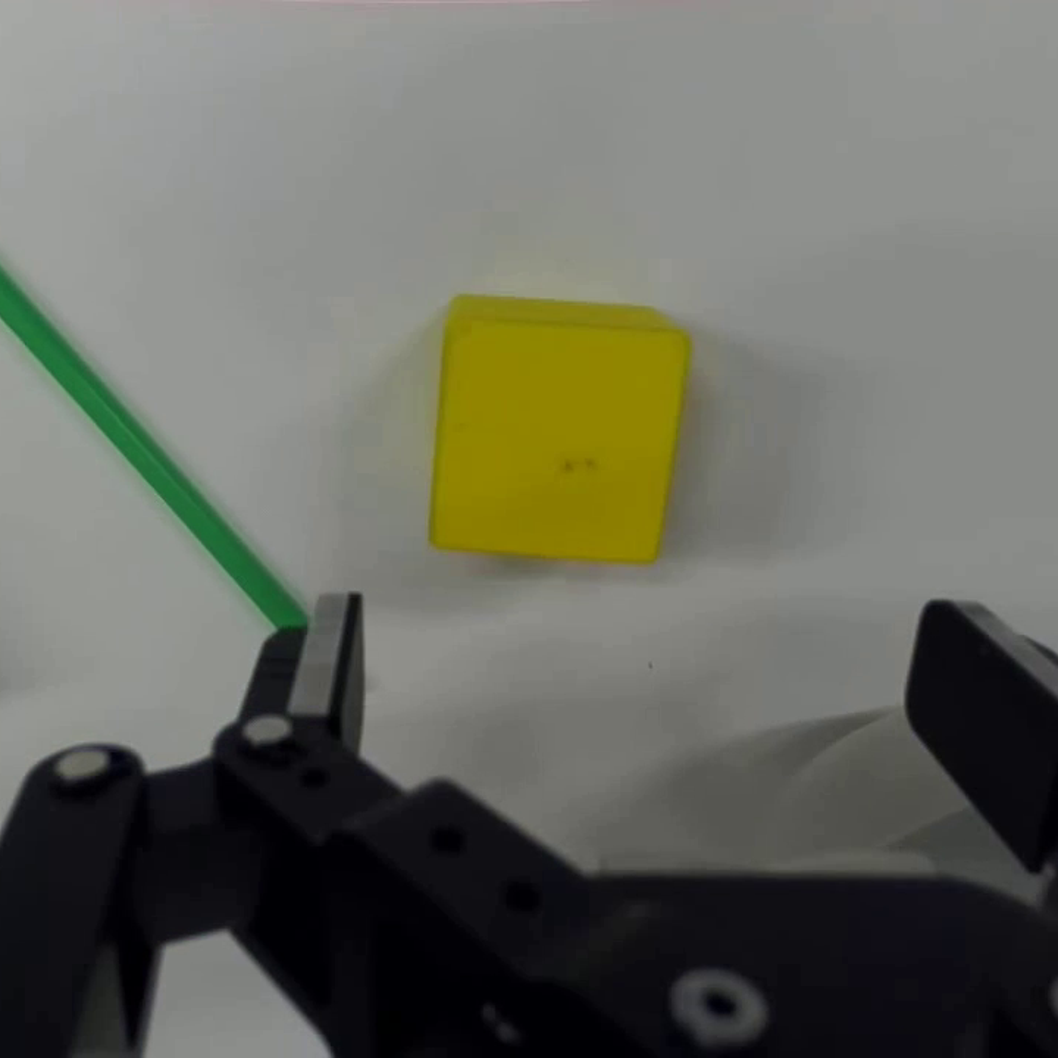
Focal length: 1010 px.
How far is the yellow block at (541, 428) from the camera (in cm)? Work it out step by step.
True size: about 4.9 cm
Edge pixels: (439, 421), (676, 438)
Size in pixels = sqrt((676 - 439)^2 + (438 - 421)^2) = 238 px
Depth = focal length * true size / size in pixels = 1010 * 4.9 / 238 = 20.8 cm
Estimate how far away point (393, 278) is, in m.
0.246
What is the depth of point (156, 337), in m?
0.254
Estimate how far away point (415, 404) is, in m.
0.255
